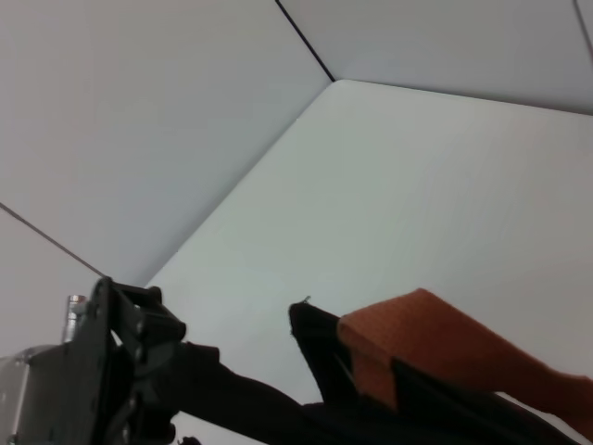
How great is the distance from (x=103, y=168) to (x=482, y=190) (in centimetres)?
46.0

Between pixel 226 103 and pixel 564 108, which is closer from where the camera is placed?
pixel 564 108

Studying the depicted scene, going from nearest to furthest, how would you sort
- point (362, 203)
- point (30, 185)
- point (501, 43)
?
point (501, 43) < point (362, 203) < point (30, 185)

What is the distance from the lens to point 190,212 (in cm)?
78.1

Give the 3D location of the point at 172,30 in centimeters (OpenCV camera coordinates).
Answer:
(-16.0, -23.8, 69.5)

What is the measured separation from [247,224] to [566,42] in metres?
0.387

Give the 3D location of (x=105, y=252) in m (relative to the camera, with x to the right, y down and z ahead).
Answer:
(-0.259, 0.038, 0.740)

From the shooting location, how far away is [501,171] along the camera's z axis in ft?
1.614

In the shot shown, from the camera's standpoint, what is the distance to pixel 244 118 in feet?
2.551

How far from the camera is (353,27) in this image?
650 mm

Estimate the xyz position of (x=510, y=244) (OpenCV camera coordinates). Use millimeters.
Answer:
(162, 16, 438)

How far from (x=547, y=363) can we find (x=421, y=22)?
1.120ft

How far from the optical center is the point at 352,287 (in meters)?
0.508

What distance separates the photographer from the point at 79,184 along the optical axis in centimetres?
69.6

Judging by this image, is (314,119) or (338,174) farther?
(314,119)

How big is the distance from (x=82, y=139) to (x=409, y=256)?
1.398 ft

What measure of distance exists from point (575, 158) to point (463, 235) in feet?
0.347

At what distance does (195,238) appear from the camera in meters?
0.728

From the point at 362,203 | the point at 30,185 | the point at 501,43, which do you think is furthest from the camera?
the point at 30,185

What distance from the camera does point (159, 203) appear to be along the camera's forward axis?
2.480ft

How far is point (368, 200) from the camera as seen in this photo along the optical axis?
1.872 feet

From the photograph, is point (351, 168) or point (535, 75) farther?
point (351, 168)

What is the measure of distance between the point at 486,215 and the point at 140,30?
46.2 centimetres
